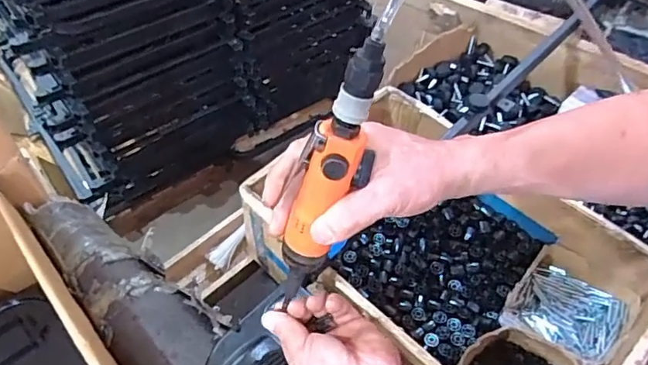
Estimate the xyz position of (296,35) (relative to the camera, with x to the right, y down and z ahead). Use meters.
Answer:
(-0.091, -0.475, 1.668)

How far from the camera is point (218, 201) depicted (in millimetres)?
1853

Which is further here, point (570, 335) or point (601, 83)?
point (601, 83)

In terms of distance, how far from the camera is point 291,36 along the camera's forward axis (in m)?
1.662

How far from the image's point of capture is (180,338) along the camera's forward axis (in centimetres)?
59.8

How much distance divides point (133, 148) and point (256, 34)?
1.658ft

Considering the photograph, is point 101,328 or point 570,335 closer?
point 101,328

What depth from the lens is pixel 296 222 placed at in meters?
0.413

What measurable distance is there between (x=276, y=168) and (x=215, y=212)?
151.4 cm

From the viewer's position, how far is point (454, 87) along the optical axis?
1.046 m

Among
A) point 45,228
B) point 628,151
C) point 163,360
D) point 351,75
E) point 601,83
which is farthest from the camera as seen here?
point 601,83

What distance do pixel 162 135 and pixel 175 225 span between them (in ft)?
1.166

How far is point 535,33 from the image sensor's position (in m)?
1.027

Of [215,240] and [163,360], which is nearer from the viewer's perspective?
[163,360]

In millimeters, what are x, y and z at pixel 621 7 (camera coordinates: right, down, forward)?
(553, -326, 990)

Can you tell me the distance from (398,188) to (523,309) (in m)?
0.527

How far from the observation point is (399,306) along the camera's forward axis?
0.802m

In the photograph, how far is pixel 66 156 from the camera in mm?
1597

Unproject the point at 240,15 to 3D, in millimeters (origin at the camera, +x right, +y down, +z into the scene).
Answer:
(-234, -460, 1422)

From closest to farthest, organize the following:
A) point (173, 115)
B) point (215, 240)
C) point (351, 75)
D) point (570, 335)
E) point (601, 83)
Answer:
point (351, 75) < point (570, 335) < point (215, 240) < point (601, 83) < point (173, 115)

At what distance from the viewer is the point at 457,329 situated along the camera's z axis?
774mm

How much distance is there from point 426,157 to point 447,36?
2.500 feet

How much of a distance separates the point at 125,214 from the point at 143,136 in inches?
10.49
